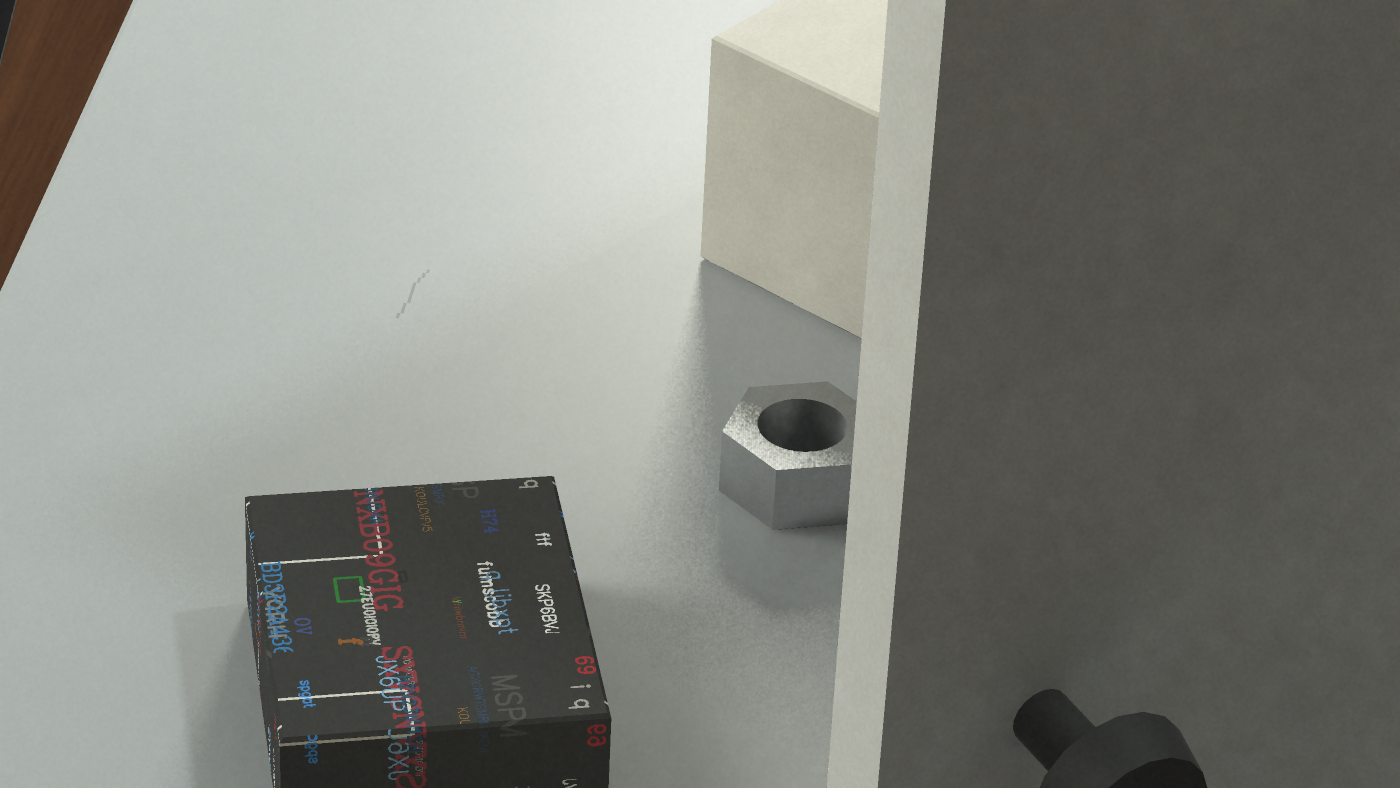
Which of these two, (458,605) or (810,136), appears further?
(810,136)

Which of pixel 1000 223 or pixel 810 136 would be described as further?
pixel 810 136

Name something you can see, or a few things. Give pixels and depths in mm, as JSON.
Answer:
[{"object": "box", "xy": [424, 639], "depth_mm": 909}]

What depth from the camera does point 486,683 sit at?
2.947 feet

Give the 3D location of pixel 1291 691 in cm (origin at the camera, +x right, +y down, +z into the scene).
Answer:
(9.5, 4.8, 70.9)

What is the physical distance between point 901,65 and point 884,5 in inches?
17.96

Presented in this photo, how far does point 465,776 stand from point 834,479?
0.441ft

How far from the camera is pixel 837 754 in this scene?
26.77 inches

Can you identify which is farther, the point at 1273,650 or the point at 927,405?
the point at 1273,650

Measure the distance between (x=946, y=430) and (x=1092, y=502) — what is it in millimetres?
35

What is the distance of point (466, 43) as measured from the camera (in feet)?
3.80

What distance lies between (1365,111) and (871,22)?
1.363 ft

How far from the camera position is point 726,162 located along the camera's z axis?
106.0cm

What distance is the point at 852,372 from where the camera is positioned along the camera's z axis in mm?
1045

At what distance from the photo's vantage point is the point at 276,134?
1119 mm

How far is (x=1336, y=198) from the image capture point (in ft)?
2.13

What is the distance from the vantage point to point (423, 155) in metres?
1.11

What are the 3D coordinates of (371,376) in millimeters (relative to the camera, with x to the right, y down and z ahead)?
(-77, -4, 1035)
